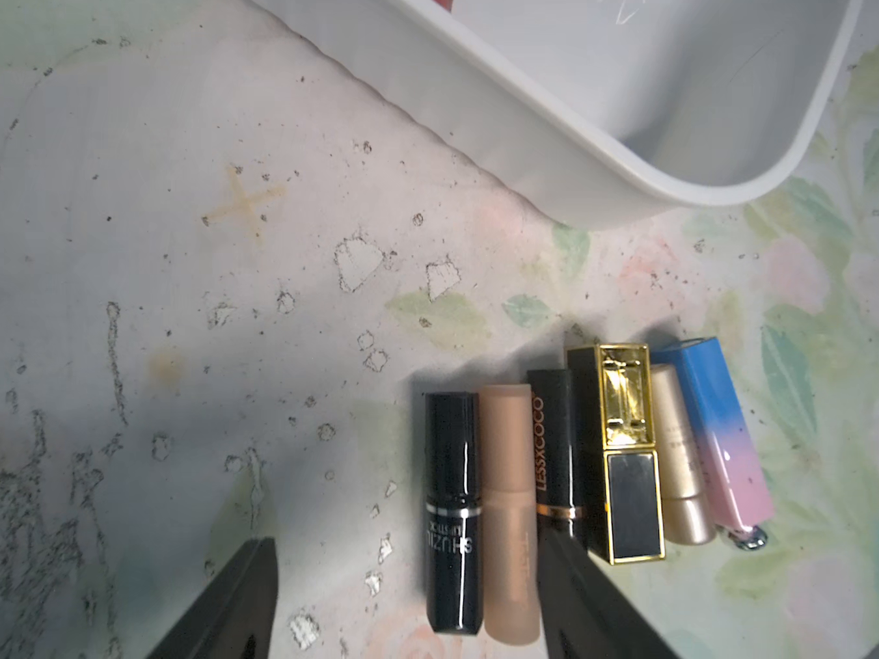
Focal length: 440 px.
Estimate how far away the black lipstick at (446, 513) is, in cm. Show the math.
True size ~ 2.0 cm
Endpoints: (425, 513), (479, 513)
Size in the image = 479 - 425 = 54 px
Depth = focal length * true size / size in the image = 440 * 2.0 / 54 = 16.3 cm
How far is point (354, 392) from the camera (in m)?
0.169
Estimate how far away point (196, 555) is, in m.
0.151
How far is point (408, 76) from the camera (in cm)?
15.1
